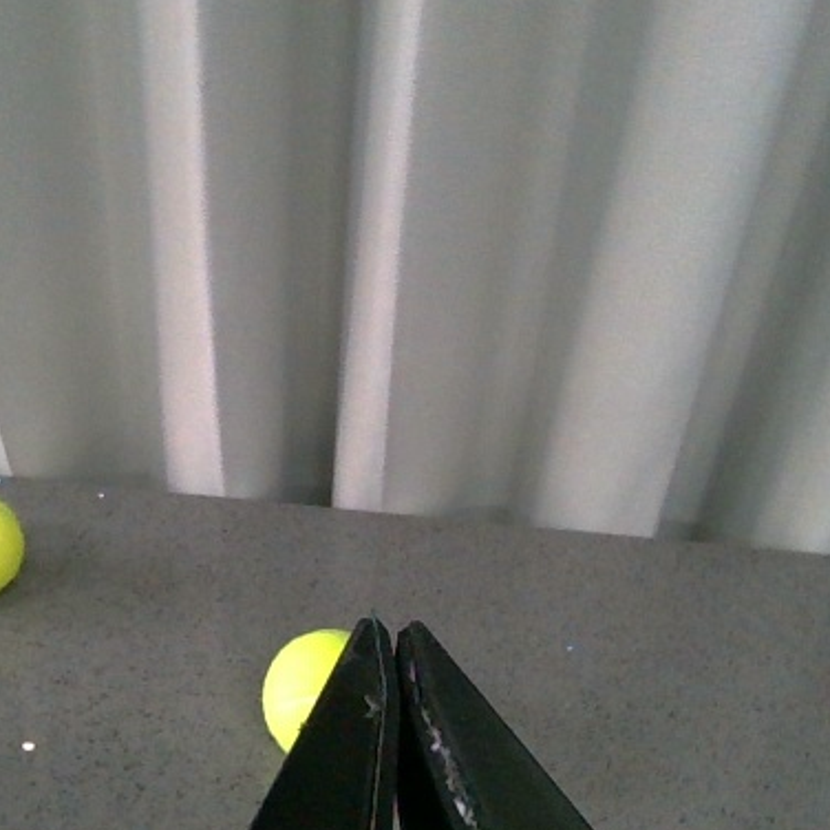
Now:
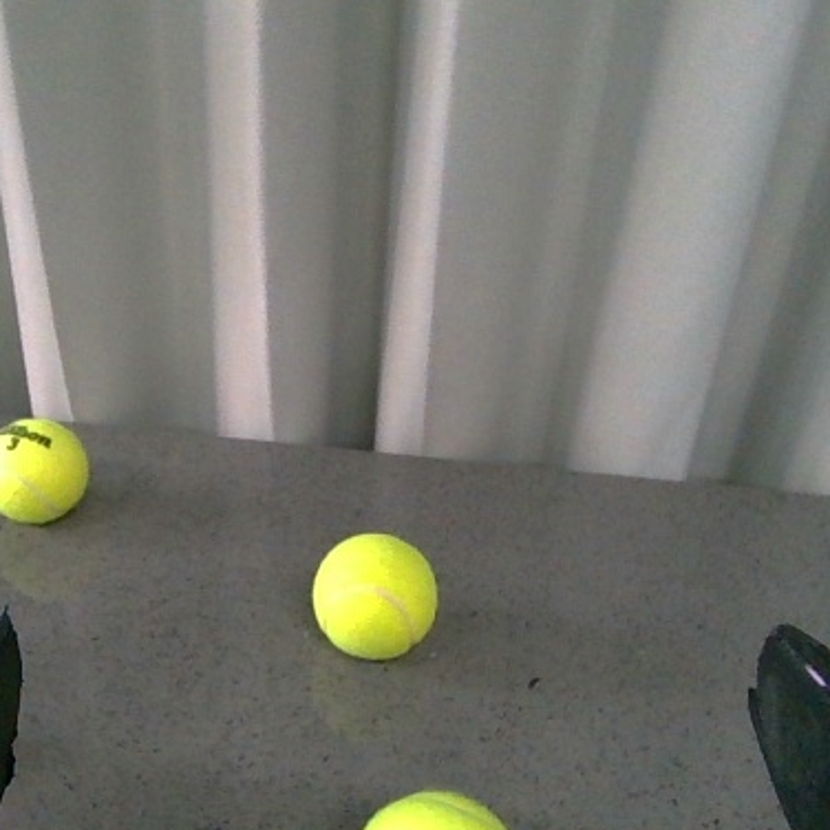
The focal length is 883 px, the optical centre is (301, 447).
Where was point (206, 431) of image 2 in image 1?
[153, 485]
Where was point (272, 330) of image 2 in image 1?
[221, 385]
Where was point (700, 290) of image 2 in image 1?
[673, 347]
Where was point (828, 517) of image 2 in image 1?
[802, 578]
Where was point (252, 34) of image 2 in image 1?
[193, 77]
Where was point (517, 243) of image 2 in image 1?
[481, 297]
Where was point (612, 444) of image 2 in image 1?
[581, 496]
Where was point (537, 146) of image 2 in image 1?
[503, 197]
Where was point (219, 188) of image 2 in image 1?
[162, 236]
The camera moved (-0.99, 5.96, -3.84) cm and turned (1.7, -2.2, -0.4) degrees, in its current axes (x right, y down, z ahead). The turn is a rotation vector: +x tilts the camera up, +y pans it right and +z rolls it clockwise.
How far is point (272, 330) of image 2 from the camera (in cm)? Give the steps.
Match in image 1: (221, 385)
Lens distortion: small
With the camera's turn undone = (221, 385) rotated by (-1.7, 2.2, 0.4) degrees = (256, 411)
Parallax in y = 411 − 330 = 81 px
Pixels from centre = 411 − 447 = -36 px
Depth = (focal length × move down − pixels from centre × move ahead) ÷ parallax = (883 × 5.96 − (-36) × (-3.84)) ÷ 81 = (5262.68 − 138.24) ÷ 81 = 5124.44 ÷ 81 = 63.3 cm
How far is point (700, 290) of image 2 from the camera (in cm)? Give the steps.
Match in image 1: (673, 347)
Lens distortion: small
With the camera's turn undone = (673, 347) rotated by (-1.7, 2.2, 0.4) degrees = (713, 375)
Parallax in y = 375 − 290 = 85 px
Pixels from centre = 375 − 447 = -72 px
Depth = (focal length × move down − pixels from centre × move ahead) ÷ parallax = (883 × 5.96 − (-72) × (-3.84)) ÷ 85 = (5262.68 − 276.48) ÷ 85 = 4986.2 ÷ 85 = 58.7 cm
